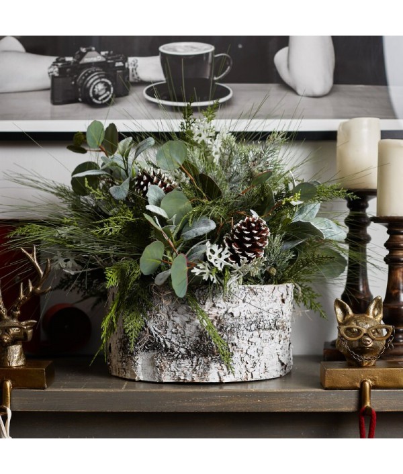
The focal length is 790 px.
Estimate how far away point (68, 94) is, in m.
1.47
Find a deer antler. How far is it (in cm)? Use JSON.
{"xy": [30, 286], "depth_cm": 121.9}
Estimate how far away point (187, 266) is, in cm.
112.1
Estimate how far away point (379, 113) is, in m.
1.47
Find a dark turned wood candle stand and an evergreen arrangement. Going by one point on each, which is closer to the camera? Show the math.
Dark turned wood candle stand: at (355, 261), depth ≈ 136.9 cm
Evergreen arrangement: at (183, 219), depth ≈ 115.2 cm
Compare the depths: 115.2 < 136.9
Answer: evergreen arrangement
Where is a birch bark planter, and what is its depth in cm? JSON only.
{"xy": [195, 348], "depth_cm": 117.2}
